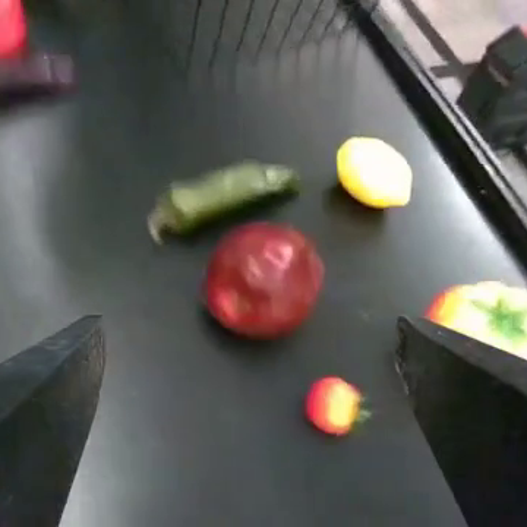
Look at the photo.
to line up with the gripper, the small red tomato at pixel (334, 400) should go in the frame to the left.
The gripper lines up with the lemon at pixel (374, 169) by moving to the right.
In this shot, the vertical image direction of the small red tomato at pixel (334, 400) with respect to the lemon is down.
